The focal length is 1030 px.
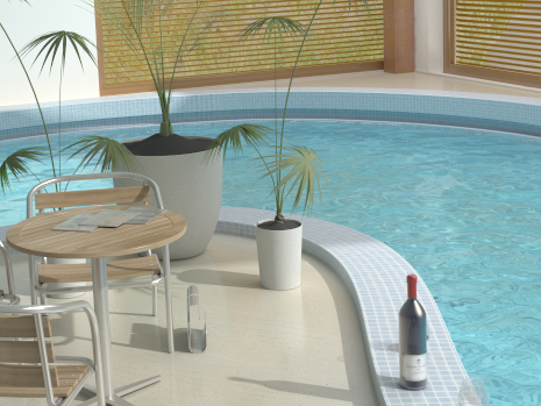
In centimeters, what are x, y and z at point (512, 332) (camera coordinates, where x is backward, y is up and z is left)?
(-556, -65, -123)

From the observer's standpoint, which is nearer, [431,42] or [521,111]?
[521,111]

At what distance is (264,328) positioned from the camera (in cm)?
492

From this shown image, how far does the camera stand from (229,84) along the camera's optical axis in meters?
13.5

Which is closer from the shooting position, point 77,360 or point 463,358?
point 77,360

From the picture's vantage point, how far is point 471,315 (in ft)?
19.0

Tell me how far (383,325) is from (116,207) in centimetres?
132

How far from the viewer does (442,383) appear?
13.5 feet

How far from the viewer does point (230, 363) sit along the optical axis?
4.53 metres

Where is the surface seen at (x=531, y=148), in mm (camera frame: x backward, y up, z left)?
(-10154, 533, -2458)

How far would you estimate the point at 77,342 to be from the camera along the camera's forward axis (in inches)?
188

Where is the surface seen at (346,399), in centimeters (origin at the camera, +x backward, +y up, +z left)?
(-417, -76, -29)

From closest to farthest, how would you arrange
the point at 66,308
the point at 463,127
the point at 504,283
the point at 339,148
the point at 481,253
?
the point at 66,308 → the point at 504,283 → the point at 481,253 → the point at 339,148 → the point at 463,127

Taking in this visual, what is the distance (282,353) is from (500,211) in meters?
3.72

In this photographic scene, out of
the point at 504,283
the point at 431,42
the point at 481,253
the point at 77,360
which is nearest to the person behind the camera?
the point at 77,360

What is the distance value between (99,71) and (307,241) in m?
7.34

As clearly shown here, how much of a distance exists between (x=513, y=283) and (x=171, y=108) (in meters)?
6.54

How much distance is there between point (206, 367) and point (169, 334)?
246mm

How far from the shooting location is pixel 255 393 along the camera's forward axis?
13.9ft

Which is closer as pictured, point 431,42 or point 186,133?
point 186,133

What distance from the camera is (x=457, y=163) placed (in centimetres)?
958

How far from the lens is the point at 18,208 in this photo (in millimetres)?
8341

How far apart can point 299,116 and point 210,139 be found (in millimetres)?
6147
